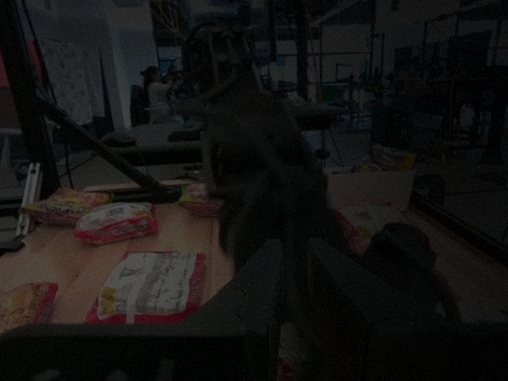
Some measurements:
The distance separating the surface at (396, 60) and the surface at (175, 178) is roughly 14.7 feet.
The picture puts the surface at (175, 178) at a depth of 2.9 feet.
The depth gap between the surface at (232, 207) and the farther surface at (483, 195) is 8.6 feet.
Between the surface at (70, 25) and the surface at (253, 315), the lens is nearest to the surface at (253, 315).
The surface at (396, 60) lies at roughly 14.7 feet from the camera.
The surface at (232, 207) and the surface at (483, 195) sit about 10.8 feet from each other.
